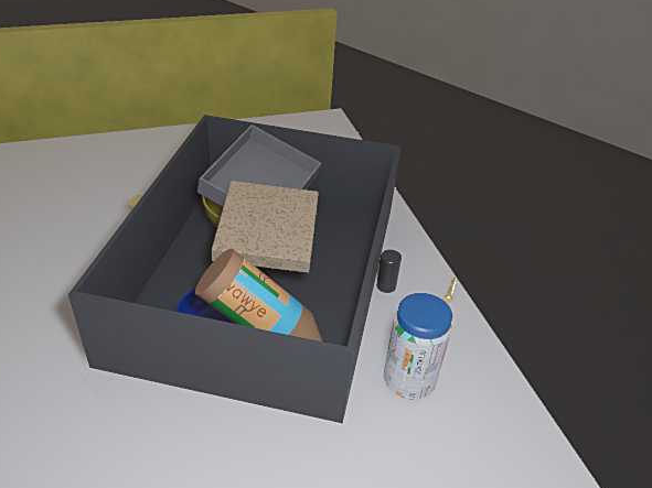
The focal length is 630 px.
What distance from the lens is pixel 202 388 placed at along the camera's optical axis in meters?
0.698

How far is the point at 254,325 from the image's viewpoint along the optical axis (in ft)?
2.176

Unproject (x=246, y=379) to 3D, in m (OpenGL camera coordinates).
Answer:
(-0.086, -0.146, -0.670)

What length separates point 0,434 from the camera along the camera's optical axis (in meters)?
0.648

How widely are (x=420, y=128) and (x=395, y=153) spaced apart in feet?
6.688

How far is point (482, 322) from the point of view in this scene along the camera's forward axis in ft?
2.673

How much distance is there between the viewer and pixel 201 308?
791 mm

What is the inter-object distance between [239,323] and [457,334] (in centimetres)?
29.1

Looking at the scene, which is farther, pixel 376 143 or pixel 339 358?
pixel 376 143

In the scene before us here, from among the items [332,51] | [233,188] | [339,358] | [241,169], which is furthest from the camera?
[332,51]

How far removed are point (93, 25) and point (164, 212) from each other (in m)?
0.457

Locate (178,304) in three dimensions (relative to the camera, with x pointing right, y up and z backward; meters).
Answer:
(-0.182, -0.075, -0.767)

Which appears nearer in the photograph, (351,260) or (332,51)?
(351,260)

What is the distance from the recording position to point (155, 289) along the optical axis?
0.820m

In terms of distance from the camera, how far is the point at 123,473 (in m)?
0.623

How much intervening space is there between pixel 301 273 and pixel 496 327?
1.234m

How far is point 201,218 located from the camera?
0.940 m
